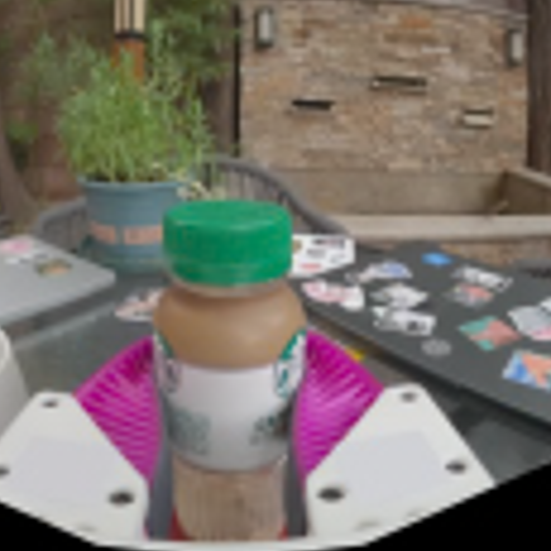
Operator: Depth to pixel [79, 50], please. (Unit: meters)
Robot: 1.99 m
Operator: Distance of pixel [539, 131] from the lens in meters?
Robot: 3.05 m
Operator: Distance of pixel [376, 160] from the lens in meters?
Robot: 3.22 m
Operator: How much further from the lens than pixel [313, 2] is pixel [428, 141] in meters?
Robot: 0.44 m
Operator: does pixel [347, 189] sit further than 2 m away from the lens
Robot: Yes
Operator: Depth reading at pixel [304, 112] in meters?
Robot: 3.08 m
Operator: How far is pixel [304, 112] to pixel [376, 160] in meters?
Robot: 0.70 m
